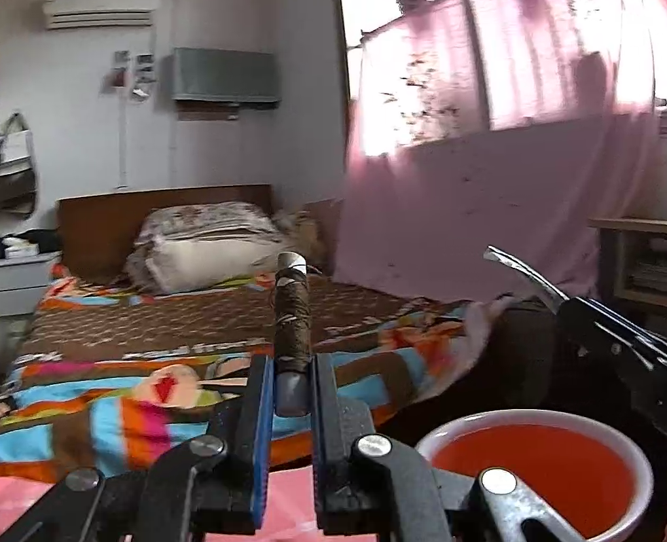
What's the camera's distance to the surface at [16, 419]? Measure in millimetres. That's 487 mm.
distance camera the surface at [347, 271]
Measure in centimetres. The camera is 189.5 cm from the surface at [347, 271].
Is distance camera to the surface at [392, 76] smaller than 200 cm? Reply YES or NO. YES.
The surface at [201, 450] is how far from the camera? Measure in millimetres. 67 mm or so.
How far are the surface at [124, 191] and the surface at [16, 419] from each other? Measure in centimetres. That's roughly 205.2 cm.
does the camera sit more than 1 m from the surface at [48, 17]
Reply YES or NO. YES.
